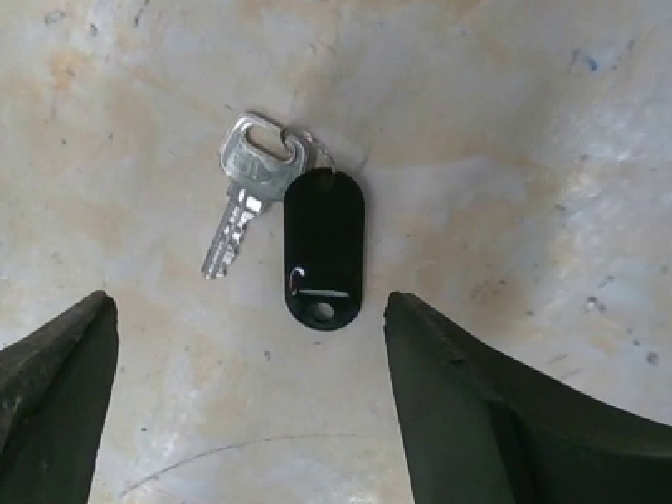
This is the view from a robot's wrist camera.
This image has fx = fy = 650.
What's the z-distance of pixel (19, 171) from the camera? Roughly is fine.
About 20 centimetres
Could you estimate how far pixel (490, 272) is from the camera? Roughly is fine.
About 18 centimetres
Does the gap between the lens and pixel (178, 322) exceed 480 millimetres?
No
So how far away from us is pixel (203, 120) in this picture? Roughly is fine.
About 18 centimetres
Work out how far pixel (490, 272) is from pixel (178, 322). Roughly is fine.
About 10 centimetres
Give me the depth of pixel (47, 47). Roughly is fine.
About 18 centimetres
